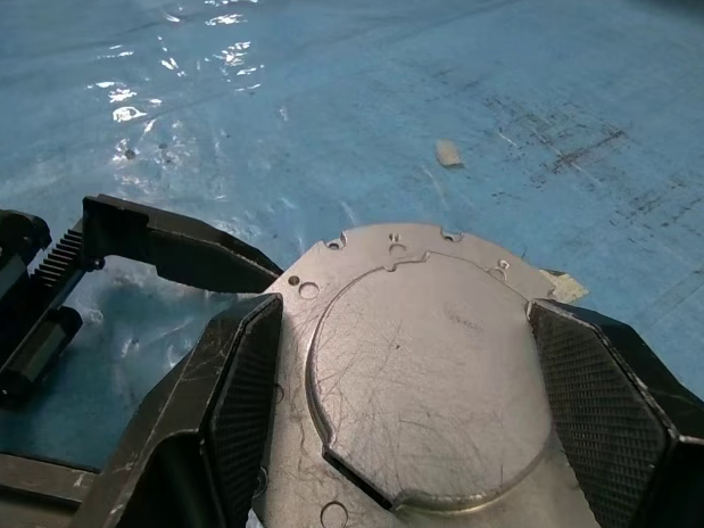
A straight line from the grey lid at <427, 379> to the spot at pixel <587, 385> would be 29mm long.
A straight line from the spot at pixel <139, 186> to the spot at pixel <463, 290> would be 181mm long.
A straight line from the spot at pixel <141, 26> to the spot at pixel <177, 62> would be 75mm long.
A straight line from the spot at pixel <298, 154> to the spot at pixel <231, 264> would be 100mm long.
